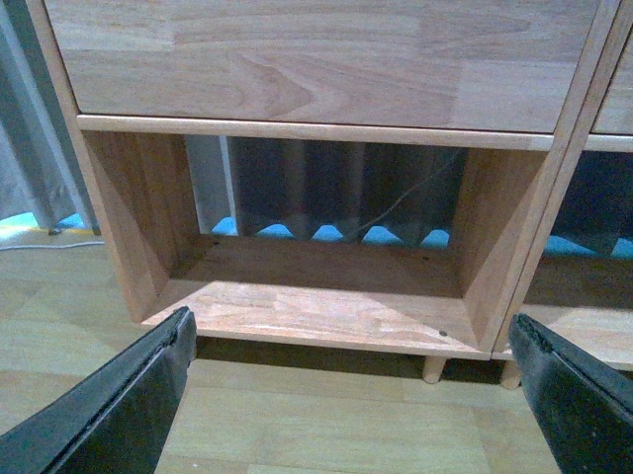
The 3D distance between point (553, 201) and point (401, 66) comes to 0.24 m.
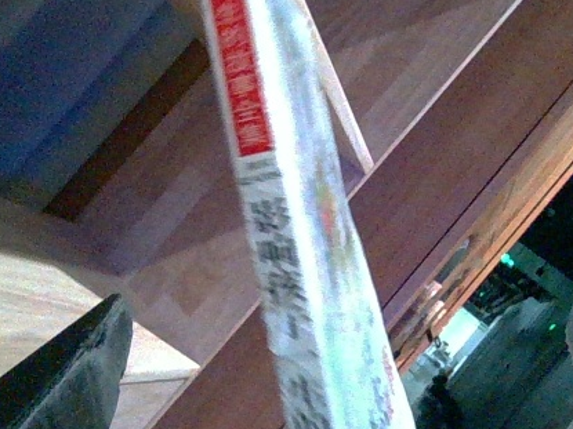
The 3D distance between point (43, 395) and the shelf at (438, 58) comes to 0.70 m.
